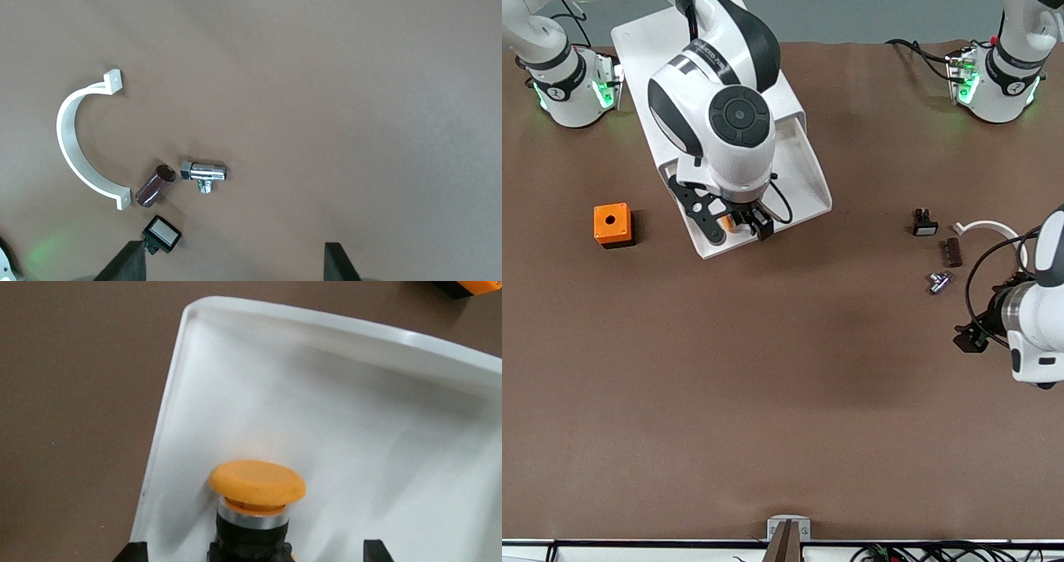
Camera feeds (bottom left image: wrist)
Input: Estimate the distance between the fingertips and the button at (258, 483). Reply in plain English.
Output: From the fingertips, the distance to the button at (258, 483) comes to 1.6 inches.
